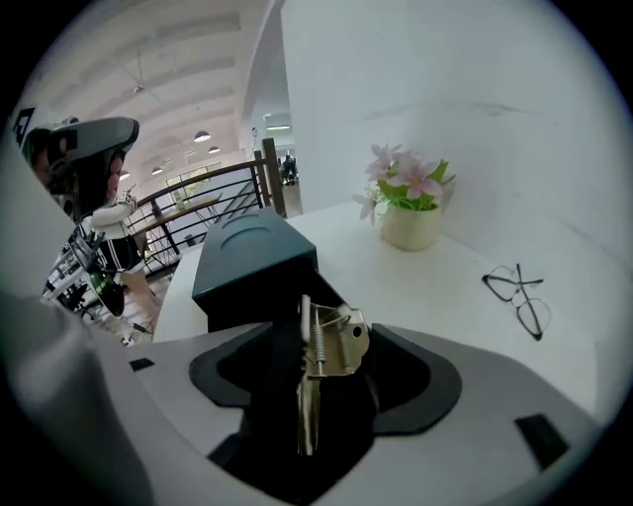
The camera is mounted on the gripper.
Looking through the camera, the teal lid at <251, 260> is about 7 inches away.
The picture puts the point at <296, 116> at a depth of 27 inches.
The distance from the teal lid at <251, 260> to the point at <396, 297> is 7 inches.
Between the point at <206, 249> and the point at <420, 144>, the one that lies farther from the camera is the point at <420, 144>.
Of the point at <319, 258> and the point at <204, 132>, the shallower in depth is the point at <319, 258>.
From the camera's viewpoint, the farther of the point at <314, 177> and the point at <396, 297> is the point at <314, 177>.
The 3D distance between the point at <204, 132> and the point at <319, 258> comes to 220 inches.
